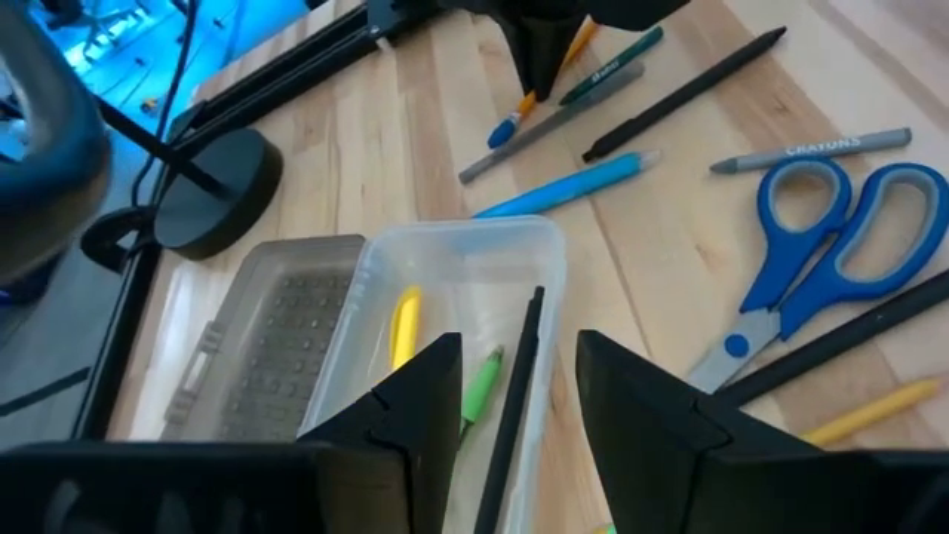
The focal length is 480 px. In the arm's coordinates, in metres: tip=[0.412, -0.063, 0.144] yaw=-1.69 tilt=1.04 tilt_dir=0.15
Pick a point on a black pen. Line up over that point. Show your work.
Black pen: at (521, 387)
Spot straight below the gripper: (640, 487)
Error right in the image ≈ -0.050 m
Error up in the image ≈ 0.052 m
Image right, in the arm's axes = (cos(yaw), sin(yaw)) = (cos(-1.69), sin(-1.69)) = (-0.119, -0.993)
Image up, in the arm's axes = (-sin(yaw), cos(yaw)) = (0.993, -0.119)
Move = error right × image right + error up × image up = -0.050 × (-0.119, -0.993) + 0.052 × (0.993, -0.119) = (0.058, 0.043) m
New position = tip + move = (0.412, -0.063) + (0.058, 0.043) = (0.470, -0.020) m
Distance to move = √(0.058² + 0.043²) = 0.072 m
Lined up before the move (within 0.02 m)? 0.072 ≥ 0.02, so no
